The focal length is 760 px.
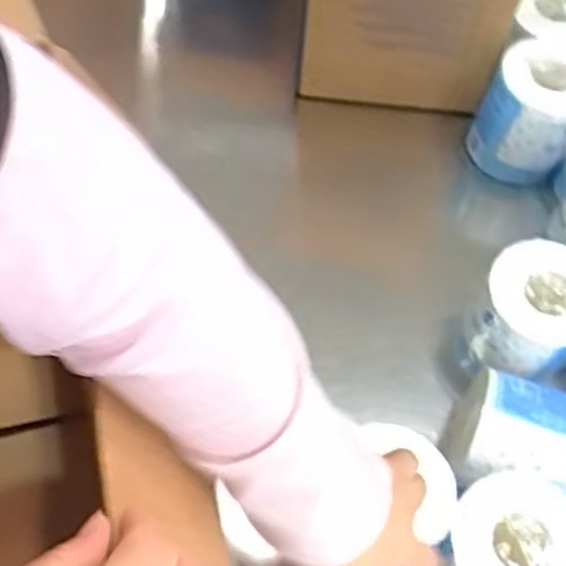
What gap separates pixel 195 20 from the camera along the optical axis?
123.0 centimetres

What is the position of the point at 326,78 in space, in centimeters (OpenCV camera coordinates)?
(4.8, -22.6, 86.7)

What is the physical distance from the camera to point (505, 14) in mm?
773

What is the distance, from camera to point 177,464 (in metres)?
0.37

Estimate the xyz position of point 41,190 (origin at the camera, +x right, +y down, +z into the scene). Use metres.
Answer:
(-0.076, -0.029, 0.238)

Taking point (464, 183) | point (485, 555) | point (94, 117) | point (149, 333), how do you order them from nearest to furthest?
point (94, 117) < point (149, 333) < point (485, 555) < point (464, 183)

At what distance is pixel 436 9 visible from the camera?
77.7 centimetres

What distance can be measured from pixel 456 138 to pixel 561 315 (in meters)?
0.35

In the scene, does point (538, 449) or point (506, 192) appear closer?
point (538, 449)

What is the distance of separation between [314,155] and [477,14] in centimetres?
28.2

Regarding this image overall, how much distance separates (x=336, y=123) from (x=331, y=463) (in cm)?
60.8

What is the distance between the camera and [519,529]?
0.53 meters

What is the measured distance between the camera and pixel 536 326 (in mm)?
623

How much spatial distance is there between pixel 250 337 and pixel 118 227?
93 mm

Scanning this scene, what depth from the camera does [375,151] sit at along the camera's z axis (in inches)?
37.81

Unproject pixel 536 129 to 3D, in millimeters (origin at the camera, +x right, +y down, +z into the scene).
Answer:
(248, -150, 775)

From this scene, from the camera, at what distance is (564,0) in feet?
2.74

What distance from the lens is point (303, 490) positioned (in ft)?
1.20

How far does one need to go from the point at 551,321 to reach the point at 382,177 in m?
0.42

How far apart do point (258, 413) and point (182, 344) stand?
0.06 metres

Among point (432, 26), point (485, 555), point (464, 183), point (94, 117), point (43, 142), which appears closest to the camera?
point (43, 142)

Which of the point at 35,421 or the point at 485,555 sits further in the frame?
the point at 35,421

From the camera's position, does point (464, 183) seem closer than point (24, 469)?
No
